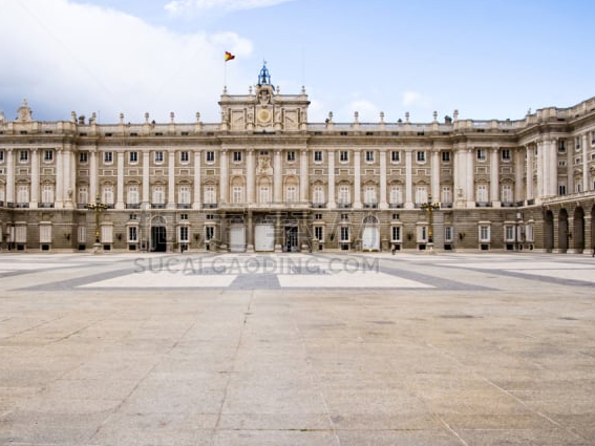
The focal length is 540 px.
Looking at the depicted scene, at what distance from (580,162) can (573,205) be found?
6.71 metres

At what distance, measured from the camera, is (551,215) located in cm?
6045

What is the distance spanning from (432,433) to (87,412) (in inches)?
103

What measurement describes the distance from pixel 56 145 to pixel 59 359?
62732 mm

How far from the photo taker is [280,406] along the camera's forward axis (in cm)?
435

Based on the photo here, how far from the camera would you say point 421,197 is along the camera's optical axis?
6699cm

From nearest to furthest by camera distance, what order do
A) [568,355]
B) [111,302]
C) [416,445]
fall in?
[416,445]
[568,355]
[111,302]

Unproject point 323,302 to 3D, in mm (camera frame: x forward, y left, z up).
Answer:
(11626, -552, -1723)

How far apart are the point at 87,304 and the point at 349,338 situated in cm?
625

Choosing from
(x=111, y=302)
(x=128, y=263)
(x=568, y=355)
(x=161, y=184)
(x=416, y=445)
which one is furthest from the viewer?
(x=161, y=184)

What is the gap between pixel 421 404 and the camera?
4.52 m

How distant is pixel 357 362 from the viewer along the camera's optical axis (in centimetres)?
600

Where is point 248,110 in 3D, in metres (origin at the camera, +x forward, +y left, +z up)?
(64.72, 5.99, 13.46)

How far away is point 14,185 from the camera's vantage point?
62.2 metres

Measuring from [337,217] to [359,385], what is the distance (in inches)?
2384

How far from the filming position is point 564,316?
32.3 ft

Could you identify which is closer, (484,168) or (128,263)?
(128,263)

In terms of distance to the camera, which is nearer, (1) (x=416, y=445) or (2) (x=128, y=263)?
(1) (x=416, y=445)

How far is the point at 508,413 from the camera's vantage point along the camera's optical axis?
4.30 metres

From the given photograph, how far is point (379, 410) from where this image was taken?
4306mm

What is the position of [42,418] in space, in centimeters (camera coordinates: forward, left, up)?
(393, 195, -149)

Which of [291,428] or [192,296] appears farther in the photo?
[192,296]

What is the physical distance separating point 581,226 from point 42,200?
59.2 m
